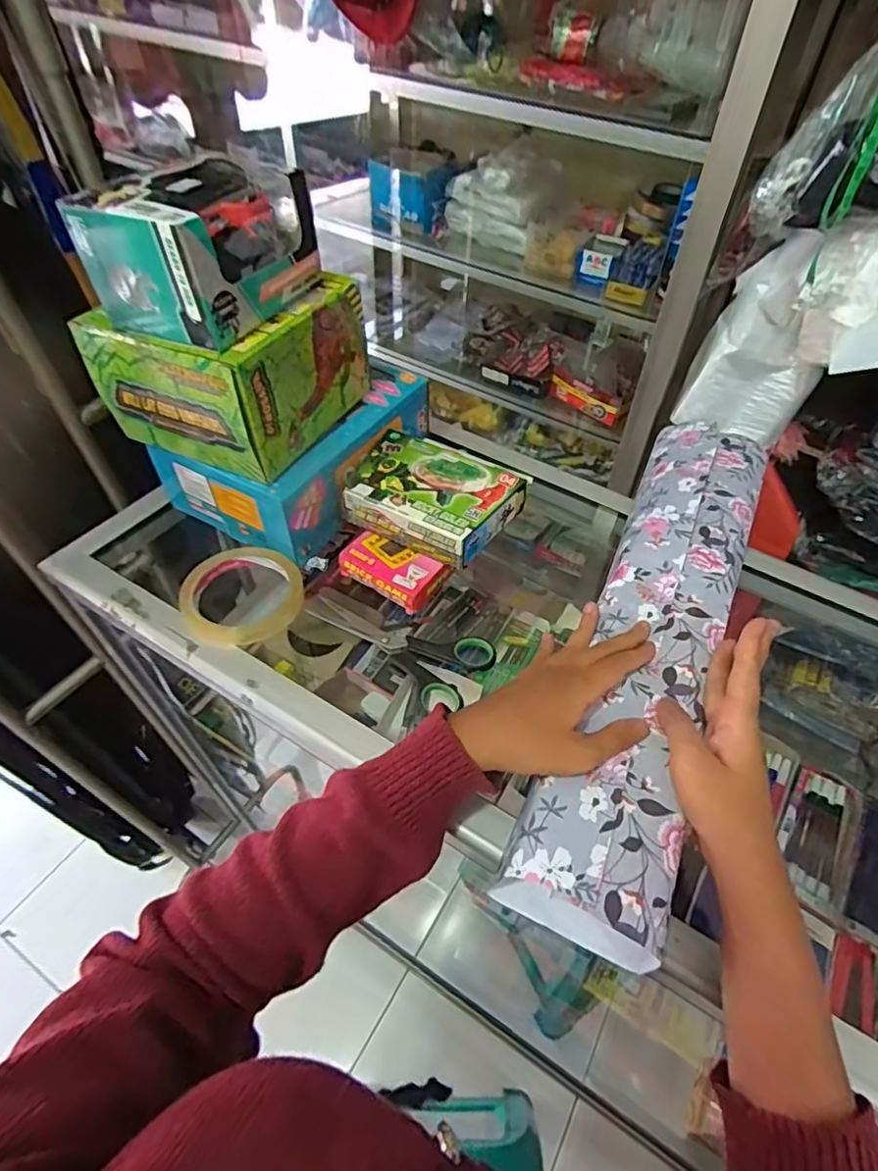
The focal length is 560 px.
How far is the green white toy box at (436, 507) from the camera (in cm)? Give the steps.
Edges: (356, 467), (505, 528)
True size ≈ 14.4 cm
Size in the image = sqrt((505 - 356)^2 + (528 - 467)^2) = 161 px
Distance from the camera = focal length * true size / size in the image = 560 * 14.4 / 161 = 50.1 cm
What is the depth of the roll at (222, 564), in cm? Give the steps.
Edges: (178, 598), (304, 598)
True size ≈ 10.8 cm
Size in the image = 304 - 178 = 126 px
Distance from the camera = focal length * true size / size in the image = 560 * 10.8 / 126 = 48.0 cm
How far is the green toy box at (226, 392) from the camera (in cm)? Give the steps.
Edges: (83, 362), (368, 362)
True size ≈ 23.8 cm
Size in the image = 368 - 83 = 285 px
Distance from the camera = focal length * true size / size in the image = 560 * 23.8 / 285 = 46.8 cm
